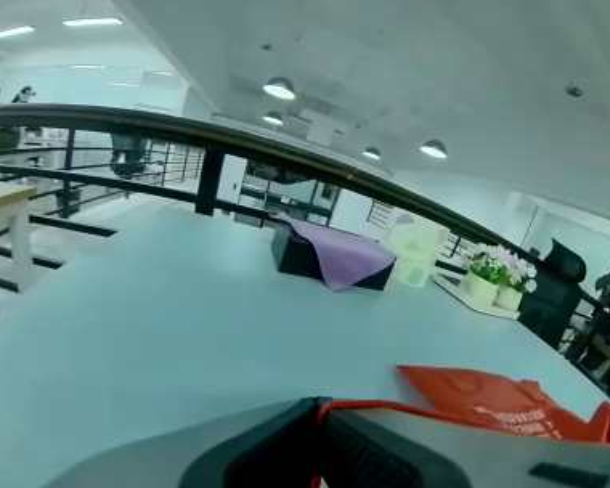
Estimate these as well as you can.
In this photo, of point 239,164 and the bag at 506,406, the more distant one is point 239,164.
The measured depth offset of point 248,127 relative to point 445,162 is 1.35 m.
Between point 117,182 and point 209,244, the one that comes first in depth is point 209,244.
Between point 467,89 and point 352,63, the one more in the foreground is point 467,89.
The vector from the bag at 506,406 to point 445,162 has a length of 5.99 m.
